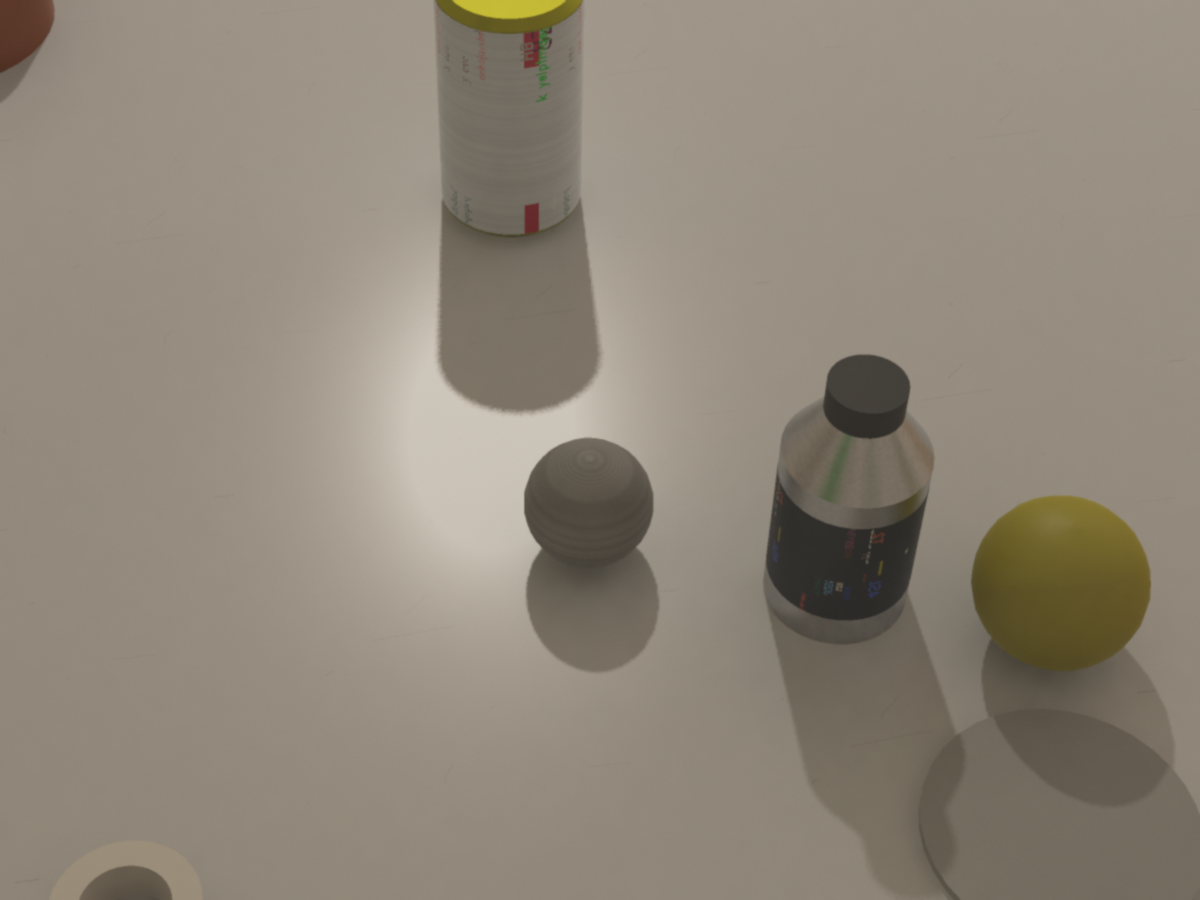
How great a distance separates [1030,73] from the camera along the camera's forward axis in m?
1.062

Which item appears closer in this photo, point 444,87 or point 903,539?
point 903,539

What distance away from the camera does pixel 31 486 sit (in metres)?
0.853

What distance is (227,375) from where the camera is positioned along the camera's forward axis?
899 mm

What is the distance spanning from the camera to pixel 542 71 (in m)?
0.896

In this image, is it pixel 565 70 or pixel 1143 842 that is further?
pixel 565 70

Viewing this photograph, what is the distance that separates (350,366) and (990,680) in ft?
1.009

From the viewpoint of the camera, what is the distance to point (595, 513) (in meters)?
0.794

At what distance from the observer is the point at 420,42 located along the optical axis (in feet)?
3.503

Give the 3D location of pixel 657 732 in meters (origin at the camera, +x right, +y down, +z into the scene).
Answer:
(0.022, 0.106, 0.776)

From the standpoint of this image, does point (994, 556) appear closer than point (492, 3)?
Yes

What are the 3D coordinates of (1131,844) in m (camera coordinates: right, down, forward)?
(0.191, 0.141, 0.743)

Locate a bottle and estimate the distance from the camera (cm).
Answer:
(848, 506), 74.8 cm

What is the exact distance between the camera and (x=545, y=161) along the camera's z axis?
0.933m

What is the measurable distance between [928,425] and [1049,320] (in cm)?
9.1

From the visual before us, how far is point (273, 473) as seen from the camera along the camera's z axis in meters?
0.861

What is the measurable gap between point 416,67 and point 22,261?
22.9 cm

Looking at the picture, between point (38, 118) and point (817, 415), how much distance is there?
0.467m
